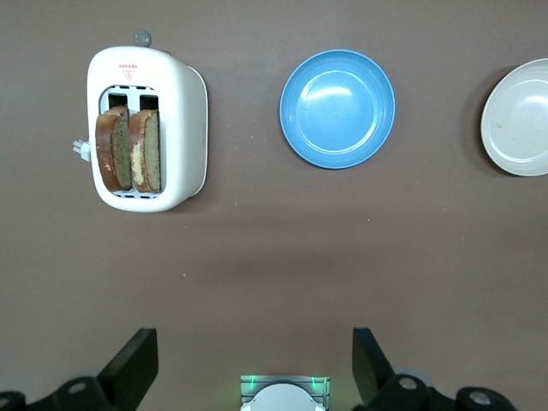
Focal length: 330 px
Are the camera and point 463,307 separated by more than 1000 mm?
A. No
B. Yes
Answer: A
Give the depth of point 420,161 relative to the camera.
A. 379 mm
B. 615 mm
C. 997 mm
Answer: B
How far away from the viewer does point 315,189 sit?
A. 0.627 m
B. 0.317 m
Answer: A
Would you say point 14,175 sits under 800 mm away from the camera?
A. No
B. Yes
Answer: B
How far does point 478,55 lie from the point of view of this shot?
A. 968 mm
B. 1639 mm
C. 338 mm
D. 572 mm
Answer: D
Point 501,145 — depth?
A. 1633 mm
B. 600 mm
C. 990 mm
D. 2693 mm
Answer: B
